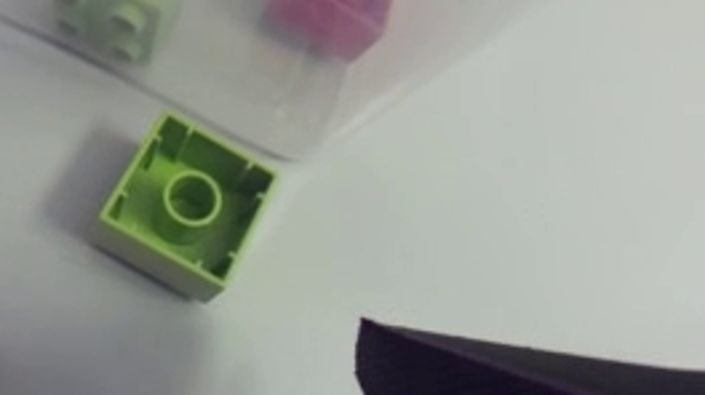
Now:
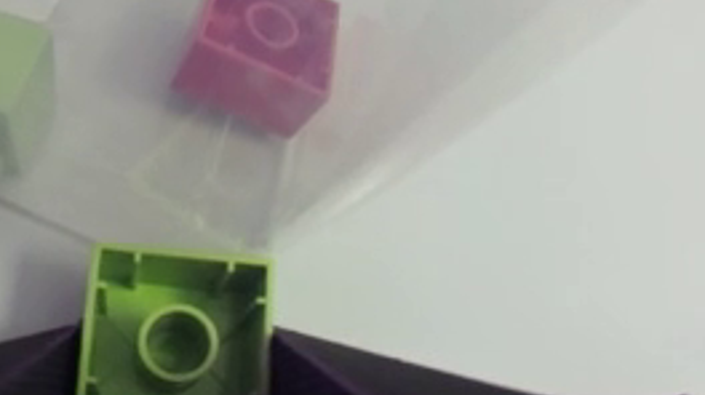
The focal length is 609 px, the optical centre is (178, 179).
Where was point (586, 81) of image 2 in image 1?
[594, 58]
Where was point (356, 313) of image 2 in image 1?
[388, 198]
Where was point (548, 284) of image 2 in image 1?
[540, 208]
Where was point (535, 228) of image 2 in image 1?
[534, 163]
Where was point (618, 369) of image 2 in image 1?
[593, 290]
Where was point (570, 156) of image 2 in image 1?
[570, 114]
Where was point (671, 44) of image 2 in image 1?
[680, 42]
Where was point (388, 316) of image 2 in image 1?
[412, 205]
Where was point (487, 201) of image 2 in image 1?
[497, 135]
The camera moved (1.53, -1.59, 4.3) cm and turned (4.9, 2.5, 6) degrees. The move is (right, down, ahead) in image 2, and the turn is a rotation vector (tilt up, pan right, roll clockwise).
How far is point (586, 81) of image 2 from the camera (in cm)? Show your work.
Match in image 1: (594, 58)
Lens distortion: too large to triangulate
Depth by eye ≈ 19.0 cm
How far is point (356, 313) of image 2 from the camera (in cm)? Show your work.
Match in image 1: (388, 198)
Lens distortion: too large to triangulate
Depth by eye ≈ 13.0 cm
